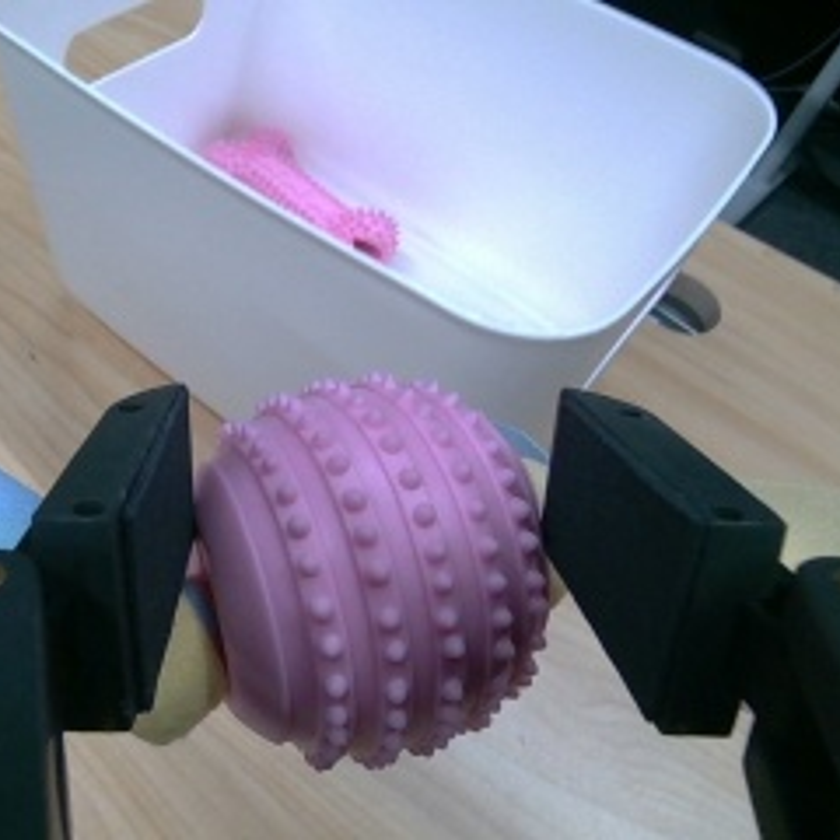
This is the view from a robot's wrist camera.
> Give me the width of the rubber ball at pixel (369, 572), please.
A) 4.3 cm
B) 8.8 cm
A
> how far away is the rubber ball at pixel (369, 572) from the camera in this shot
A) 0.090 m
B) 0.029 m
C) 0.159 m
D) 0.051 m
A
